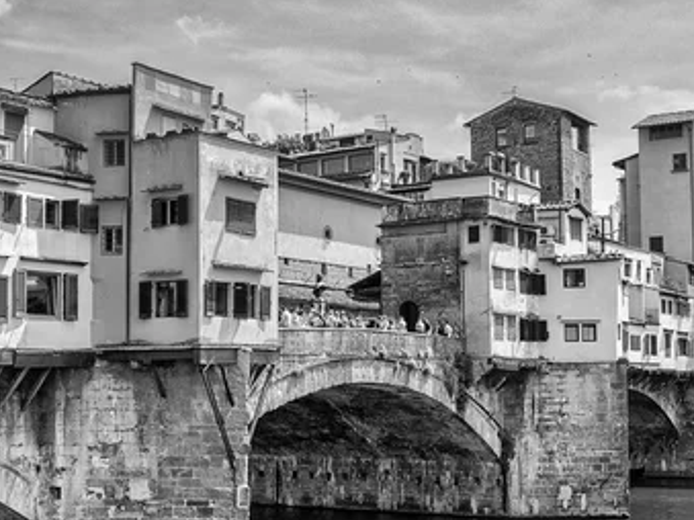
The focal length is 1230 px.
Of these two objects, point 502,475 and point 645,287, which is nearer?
point 502,475

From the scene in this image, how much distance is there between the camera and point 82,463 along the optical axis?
114 feet

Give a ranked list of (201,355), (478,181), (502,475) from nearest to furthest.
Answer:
1. (201,355)
2. (502,475)
3. (478,181)

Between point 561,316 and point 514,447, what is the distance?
688cm

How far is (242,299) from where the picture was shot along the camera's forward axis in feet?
121

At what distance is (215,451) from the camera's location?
35244 mm

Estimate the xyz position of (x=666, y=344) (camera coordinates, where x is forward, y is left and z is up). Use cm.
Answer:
(7509, -1910, -510)

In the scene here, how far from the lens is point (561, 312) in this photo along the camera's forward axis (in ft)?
196

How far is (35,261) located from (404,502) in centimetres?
3088

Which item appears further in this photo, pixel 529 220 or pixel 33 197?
pixel 529 220

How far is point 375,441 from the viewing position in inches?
2361

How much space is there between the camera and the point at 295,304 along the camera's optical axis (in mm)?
53877

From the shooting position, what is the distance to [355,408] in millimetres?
56338

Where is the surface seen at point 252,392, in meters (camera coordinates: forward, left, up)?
(40.49, 3.12, -4.38)

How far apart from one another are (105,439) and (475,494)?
27.4m

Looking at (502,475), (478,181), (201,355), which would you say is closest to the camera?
(201,355)

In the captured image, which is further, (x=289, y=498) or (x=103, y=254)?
(x=289, y=498)

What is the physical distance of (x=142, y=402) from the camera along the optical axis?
3550 cm

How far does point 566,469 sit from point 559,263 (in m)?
9.89

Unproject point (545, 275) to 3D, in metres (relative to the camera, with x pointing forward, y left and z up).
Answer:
(60.49, -9.63, -0.75)

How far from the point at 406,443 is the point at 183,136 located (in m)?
28.0

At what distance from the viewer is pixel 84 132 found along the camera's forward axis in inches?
1457

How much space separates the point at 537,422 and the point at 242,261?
25261 mm
